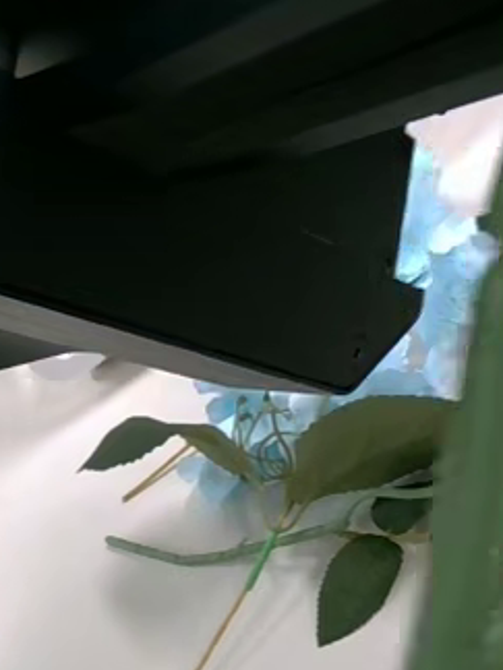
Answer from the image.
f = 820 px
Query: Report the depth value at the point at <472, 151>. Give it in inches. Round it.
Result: 25 in
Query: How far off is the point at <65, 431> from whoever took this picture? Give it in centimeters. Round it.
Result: 60 cm
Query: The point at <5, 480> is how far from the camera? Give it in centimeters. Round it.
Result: 59 cm
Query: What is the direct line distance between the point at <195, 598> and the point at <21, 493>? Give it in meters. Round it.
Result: 0.20 m
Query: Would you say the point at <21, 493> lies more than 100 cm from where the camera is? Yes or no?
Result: no
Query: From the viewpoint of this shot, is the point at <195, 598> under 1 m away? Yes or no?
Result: yes
